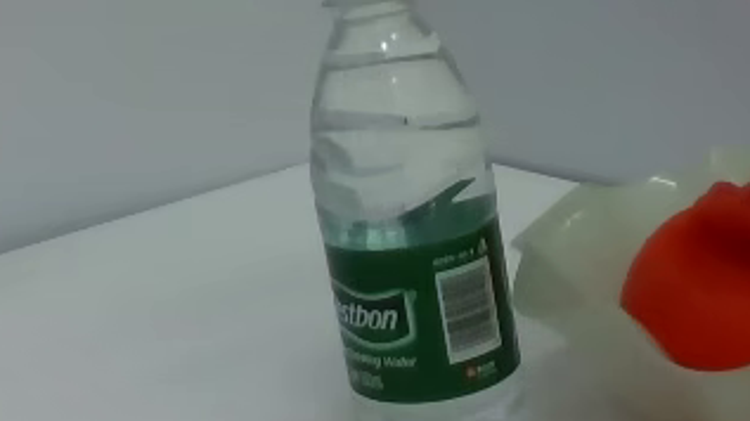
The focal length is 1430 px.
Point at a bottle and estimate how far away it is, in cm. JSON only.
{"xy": [403, 178], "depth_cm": 44.9}
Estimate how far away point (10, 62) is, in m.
0.84
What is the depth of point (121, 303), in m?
0.71
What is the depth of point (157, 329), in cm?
66.4
